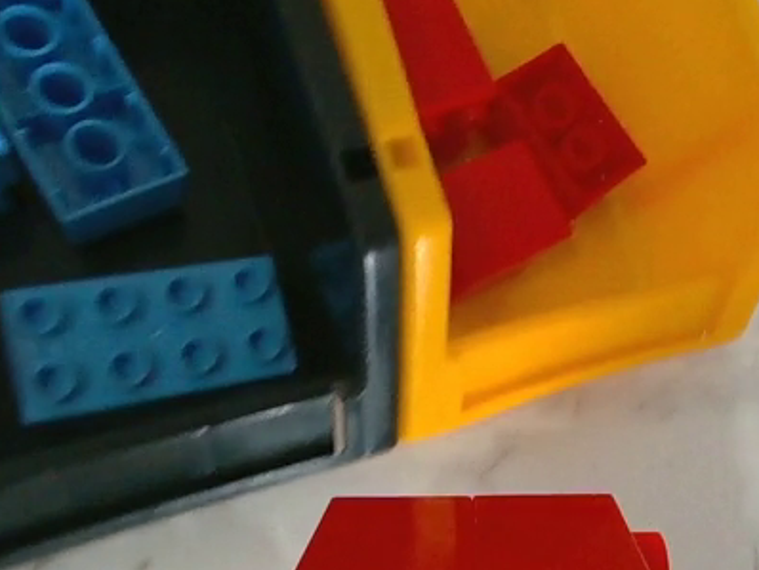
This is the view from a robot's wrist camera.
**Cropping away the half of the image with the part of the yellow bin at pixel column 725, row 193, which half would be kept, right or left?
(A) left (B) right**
(A) left

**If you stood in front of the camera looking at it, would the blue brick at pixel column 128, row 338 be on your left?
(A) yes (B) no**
(B) no

